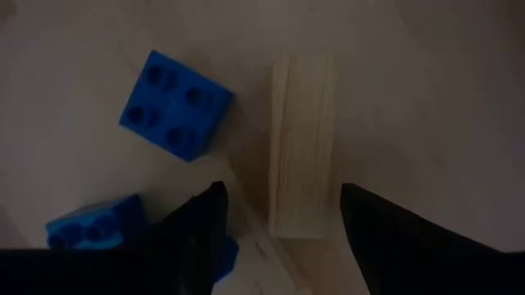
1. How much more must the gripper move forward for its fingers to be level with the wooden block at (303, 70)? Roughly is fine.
About 0.02 metres
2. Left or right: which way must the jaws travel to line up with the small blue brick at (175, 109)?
Left
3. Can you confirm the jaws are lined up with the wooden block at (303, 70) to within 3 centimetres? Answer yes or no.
No
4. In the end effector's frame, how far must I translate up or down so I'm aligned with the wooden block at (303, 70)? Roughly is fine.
Up 0.05 metres
